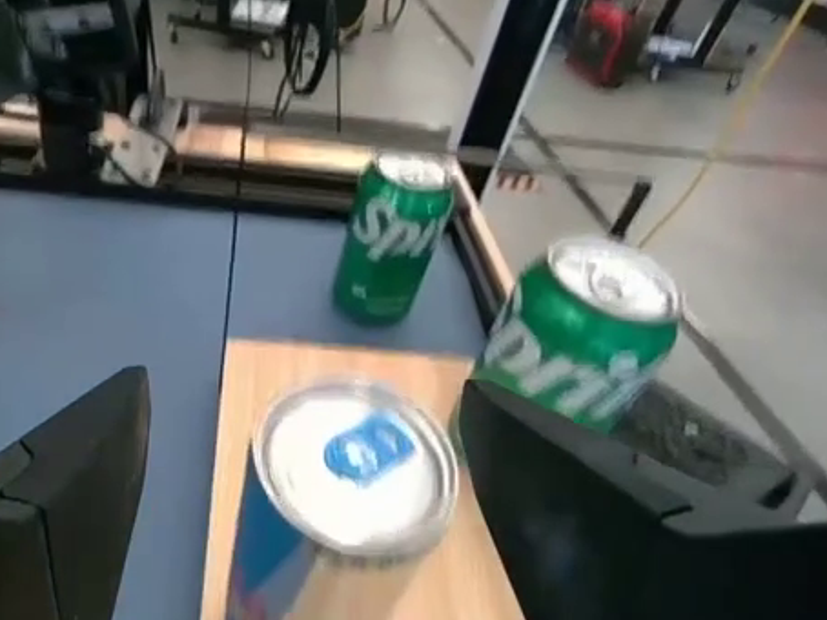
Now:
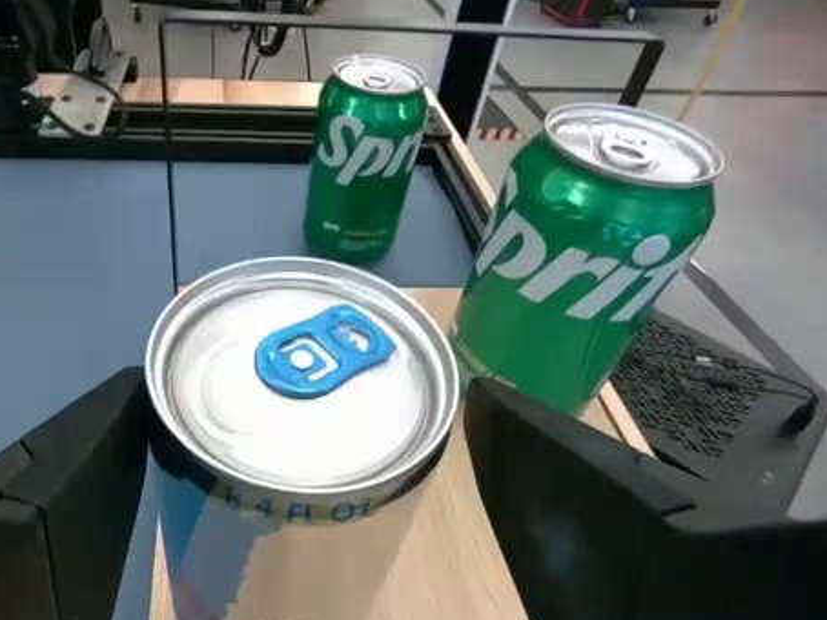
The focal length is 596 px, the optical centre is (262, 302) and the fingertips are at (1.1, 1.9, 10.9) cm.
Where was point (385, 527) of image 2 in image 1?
[398, 577]
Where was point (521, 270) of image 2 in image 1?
[521, 366]
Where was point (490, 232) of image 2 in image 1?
[498, 327]
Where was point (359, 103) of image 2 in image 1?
[394, 193]
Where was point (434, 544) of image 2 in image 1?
[432, 579]
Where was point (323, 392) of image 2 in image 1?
[365, 476]
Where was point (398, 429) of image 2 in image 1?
[414, 508]
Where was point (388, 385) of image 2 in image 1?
[409, 475]
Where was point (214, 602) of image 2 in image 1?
[275, 614]
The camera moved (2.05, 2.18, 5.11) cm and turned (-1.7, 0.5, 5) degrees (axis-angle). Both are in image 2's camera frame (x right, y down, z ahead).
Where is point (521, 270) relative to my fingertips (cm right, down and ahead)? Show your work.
Match in image 1: (521, 366)
Lens distortion: small
With the camera's turn undone = (521, 366) rotated by (1.7, -0.5, -5) degrees = (518, 326)
Shift in y = 326 - 270 = 56 px
Pixels from centre = 326 - 302 = 24 px
Depth = (focal length × move down - pixels from centre × move ahead) / shift = (596 × 2.18 - 24 × 5.11) / 56 = (1299.28 - 122.64) / 56 = 1176.64 / 56 = 21.0 cm
Right of the camera = (x - centre x) × depth / focal length = (521 - 262) × 21.0 / 596 = 9.1 cm
Down from the camera = (y - centre y) × depth / focal length = (270 - 302) × 21.0 / 596 = -1.1 cm
Offset = (right, down, depth) - fingertips = (9.1, -1.1, 21.0) - (1.1, 1.9, 10.9) = (8.0, -3.0, 10.1) cm
Between the fingers? no
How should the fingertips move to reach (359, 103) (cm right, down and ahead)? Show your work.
Match in image 1: (394, 193)
Lens distortion: small
With the camera's turn undone = (394, 193) rotated by (1.7, -0.5, -5) degrees = (379, 164)
Shift in y = 164 - 103 = 61 px
Pixels from centre = 164 - 302 = -138 px
Depth = (focal length × move down - pixels from centre × move ahead) / shift = (596 × 2.18 - (-138) × 5.11) / 61 = (1299.28 - (-705.18)) / 61 = 2004.46 / 61 = 32.9 cm
Right of the camera = (x - centre x) × depth / focal length = (359 - 262) × 32.9 / 596 = 5.4 cm
Down from the camera = (y - centre y) × depth / focal length = (103 - 302) × 32.9 / 596 = -11.0 cm
Offset = (right, down, depth) - fingertips = (5.4, -11.0, 32.9) - (1.1, 1.9, 10.9) = (4.3, -12.9, 22.0) cm
Between the fingers? no
